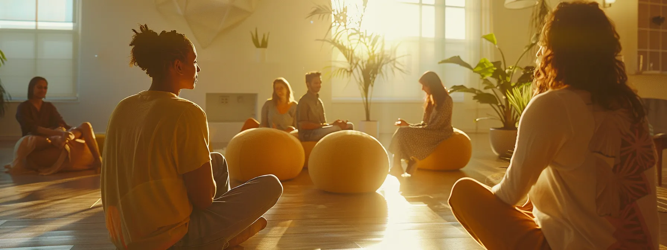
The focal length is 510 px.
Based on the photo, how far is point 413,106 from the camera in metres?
9.66

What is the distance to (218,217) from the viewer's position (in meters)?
1.94

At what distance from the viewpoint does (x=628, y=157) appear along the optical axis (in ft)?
4.50

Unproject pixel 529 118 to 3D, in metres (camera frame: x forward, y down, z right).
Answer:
(1.41, -0.02, 0.55)

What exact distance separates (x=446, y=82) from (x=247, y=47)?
3867 mm

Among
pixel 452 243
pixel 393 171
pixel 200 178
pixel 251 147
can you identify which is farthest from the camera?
pixel 393 171

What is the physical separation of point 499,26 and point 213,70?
5616 millimetres

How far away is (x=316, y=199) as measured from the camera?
11.8 ft

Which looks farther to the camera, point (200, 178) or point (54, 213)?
point (54, 213)

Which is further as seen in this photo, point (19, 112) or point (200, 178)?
point (19, 112)

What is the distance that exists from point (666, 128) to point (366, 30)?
4.35 meters

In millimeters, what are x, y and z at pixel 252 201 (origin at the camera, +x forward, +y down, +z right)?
(2029, 306, -324)

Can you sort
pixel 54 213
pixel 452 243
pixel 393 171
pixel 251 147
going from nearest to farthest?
pixel 452 243, pixel 54 213, pixel 251 147, pixel 393 171

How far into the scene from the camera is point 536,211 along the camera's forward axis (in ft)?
5.06

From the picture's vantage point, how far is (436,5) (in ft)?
31.3

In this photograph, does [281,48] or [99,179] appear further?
[281,48]

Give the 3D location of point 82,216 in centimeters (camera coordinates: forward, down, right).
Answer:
(300, 54, -149)

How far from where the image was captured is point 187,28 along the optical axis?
27.4ft

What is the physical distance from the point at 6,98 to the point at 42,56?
85 centimetres

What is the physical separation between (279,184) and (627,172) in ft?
4.25

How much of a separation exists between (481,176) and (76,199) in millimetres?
3425

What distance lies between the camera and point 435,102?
16.5 feet

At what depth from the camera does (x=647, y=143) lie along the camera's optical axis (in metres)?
1.39
